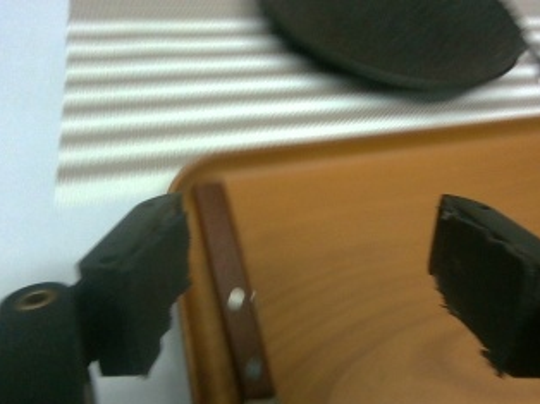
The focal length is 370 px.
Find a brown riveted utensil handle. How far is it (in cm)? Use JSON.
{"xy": [212, 207], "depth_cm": 17.6}
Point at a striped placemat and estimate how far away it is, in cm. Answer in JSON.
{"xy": [190, 86], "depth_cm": 23.2}
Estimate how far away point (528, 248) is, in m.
0.071
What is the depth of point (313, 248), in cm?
17.7
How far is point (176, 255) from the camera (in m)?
0.090
